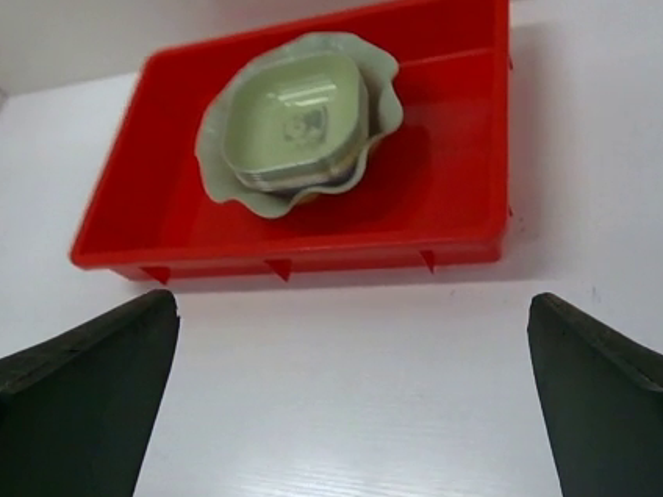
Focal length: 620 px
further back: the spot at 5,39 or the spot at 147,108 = The spot at 5,39
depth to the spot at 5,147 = 36.6 in
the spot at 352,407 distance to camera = 20.3 in
